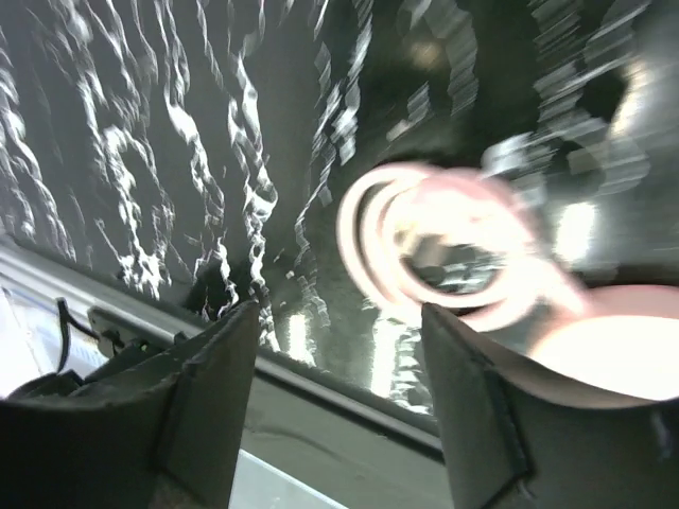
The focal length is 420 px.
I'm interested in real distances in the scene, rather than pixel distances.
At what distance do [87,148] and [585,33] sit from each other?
36.4 centimetres

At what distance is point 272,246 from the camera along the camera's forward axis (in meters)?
0.298

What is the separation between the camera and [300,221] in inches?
10.86

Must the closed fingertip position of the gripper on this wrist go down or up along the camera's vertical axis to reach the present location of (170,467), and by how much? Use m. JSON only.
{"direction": "down", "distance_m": 0.019}

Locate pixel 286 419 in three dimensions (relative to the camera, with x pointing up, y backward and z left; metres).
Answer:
(-0.147, -0.381, 0.052)

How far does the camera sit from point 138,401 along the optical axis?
0.220 ft

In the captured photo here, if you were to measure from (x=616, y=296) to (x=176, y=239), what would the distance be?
0.309 meters

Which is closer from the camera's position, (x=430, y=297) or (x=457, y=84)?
(x=457, y=84)

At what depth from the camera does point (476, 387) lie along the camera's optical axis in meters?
0.089

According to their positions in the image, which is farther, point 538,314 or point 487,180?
point 538,314

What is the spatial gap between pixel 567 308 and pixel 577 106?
92mm

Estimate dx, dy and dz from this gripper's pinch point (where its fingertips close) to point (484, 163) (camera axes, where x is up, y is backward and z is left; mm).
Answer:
(67, -57, -72)

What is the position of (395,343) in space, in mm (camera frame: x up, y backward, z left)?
(-57, -284, -35)

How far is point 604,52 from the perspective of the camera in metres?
0.166

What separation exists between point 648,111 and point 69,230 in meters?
0.479

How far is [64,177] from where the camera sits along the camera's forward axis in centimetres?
38.4

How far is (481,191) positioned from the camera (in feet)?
0.653

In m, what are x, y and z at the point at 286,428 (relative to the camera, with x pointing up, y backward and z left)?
(-0.159, -0.387, 0.053)

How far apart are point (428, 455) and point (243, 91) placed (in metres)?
0.291

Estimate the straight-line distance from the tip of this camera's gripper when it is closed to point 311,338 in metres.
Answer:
0.179

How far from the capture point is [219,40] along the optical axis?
24.5cm

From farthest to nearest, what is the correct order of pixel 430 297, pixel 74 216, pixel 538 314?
1. pixel 74 216
2. pixel 430 297
3. pixel 538 314

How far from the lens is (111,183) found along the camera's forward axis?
355mm

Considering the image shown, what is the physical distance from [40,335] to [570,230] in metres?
0.676

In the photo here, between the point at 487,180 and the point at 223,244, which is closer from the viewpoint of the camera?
the point at 487,180

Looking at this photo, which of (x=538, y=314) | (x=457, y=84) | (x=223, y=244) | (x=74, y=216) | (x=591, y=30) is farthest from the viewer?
(x=74, y=216)

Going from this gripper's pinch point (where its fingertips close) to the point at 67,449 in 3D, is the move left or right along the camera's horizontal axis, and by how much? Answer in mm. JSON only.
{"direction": "left", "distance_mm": 33}
